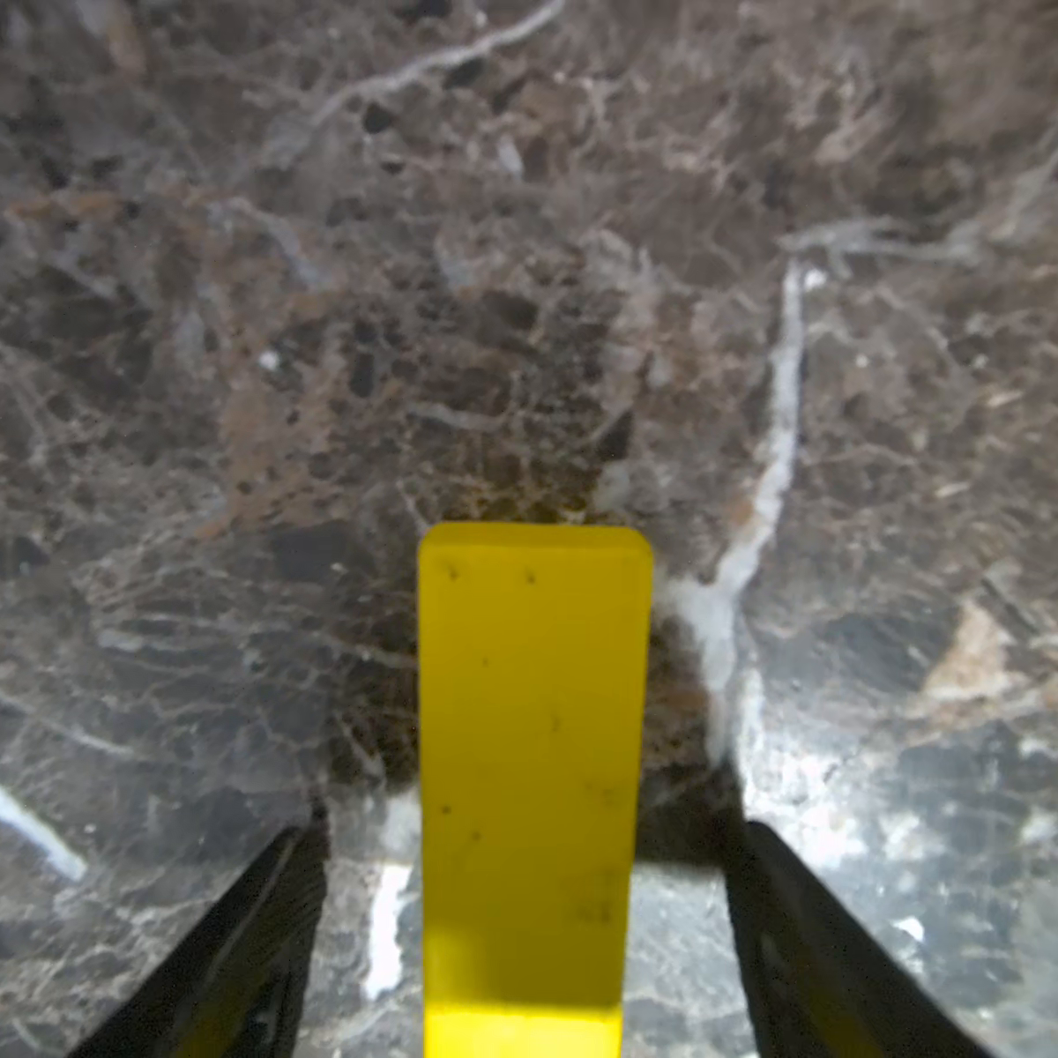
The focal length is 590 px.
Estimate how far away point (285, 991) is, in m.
0.083
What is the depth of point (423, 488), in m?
0.087
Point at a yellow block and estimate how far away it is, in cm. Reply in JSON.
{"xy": [532, 597], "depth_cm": 7.4}
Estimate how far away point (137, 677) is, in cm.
9.5
